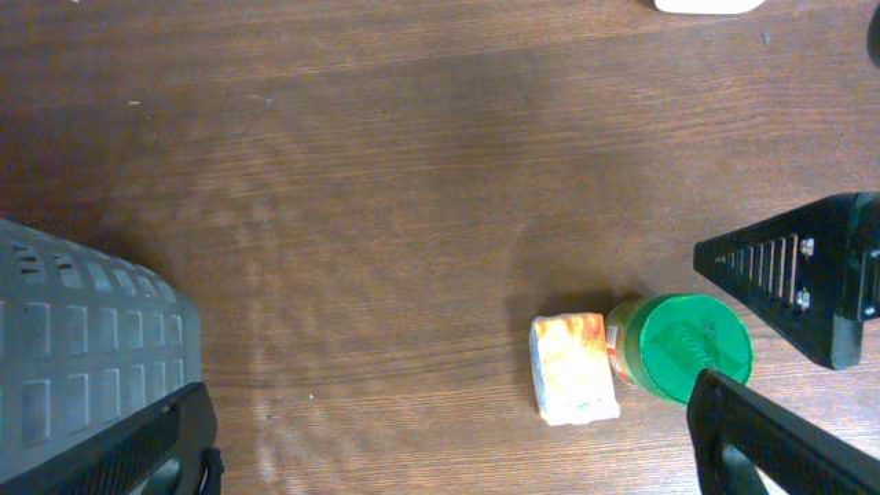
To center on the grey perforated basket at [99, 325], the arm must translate left.
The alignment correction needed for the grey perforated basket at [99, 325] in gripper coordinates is 18.5 centimetres to the left and 7.1 centimetres down.
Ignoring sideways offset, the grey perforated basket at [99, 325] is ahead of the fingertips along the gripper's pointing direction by 12.6 centimetres.
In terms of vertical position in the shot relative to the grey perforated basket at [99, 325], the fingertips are further down.
